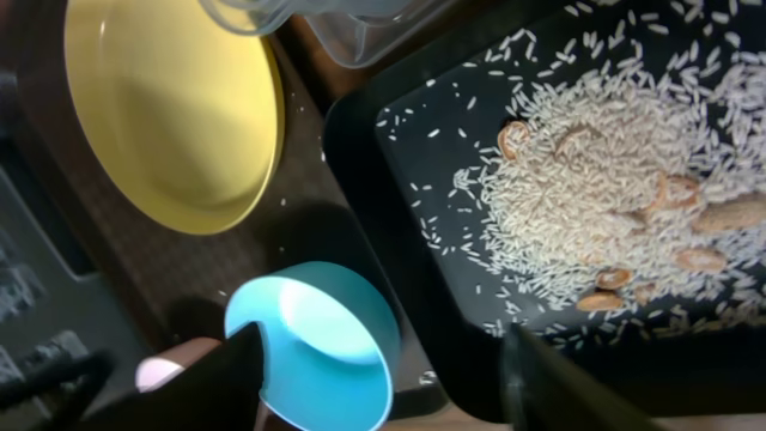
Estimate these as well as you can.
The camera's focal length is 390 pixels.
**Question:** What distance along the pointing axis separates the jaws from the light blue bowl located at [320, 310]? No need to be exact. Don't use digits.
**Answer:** One hundred fifty-four millimetres.

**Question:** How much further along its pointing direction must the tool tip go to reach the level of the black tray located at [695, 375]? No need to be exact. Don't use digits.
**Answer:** Sixty-two millimetres.

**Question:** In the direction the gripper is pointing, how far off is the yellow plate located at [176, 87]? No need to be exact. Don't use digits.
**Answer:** Two hundred seven millimetres.

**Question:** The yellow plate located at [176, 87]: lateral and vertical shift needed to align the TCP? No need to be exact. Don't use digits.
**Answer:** Left by one hundred forty-two millimetres and up by thirty-nine millimetres.

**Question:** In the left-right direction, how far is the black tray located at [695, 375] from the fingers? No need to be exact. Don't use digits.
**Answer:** Right by one hundred forty-eight millimetres.

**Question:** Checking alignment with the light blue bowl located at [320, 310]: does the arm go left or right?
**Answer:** Left.

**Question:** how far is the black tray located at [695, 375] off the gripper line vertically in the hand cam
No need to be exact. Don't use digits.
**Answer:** Down by seventy-three millimetres.

